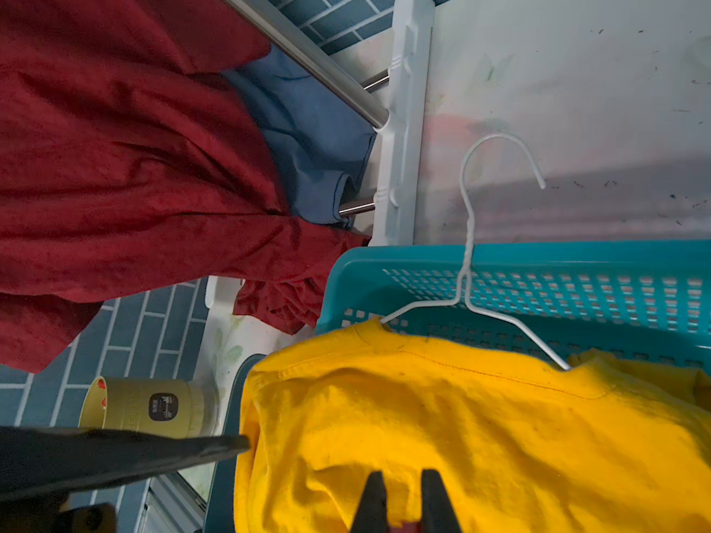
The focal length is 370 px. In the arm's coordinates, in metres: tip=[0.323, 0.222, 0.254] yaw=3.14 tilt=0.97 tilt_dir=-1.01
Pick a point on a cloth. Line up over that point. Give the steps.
Cloth: pixel (609, 485)
Spot straight below the gripper: (556, 443)
Error right in the picture ≈ 0.022 m
Error up in the picture ≈ -0.017 m
Picture right, in the arm's axes = (cos(yaw), sin(yaw)) = (cos(3.14), sin(3.14)) = (-1.000, 0.002)
Picture up, in the arm's axes = (-sin(yaw), cos(yaw)) = (-0.002, -1.000)
Move = error right × picture right + error up × picture up = 0.022 × (-1.000, 0.002) + (-0.017) × (-0.002, -1.000) = (-0.022, 0.017) m
Goal = tip + move = (0.323, 0.222) + (-0.022, 0.017) = (0.301, 0.239) m
Length of the move = √((-0.022)² + 0.017²) = 0.028 m
Lined up to begin with (within 0.02 m)? 0.028 ≥ 0.02, so no
